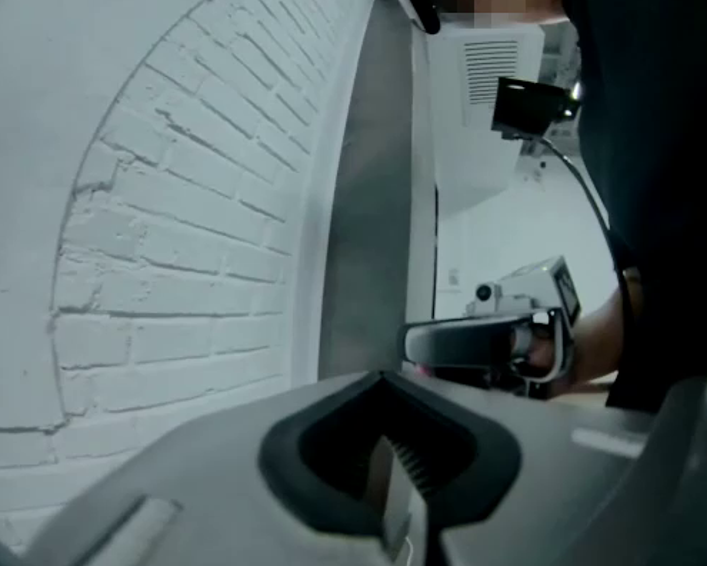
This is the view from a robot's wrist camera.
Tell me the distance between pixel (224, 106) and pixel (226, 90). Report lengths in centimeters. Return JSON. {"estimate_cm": 2.8}
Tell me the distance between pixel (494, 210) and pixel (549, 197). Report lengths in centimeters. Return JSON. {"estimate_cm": 72.3}
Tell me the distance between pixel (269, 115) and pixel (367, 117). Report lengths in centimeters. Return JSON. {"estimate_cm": 24.8}
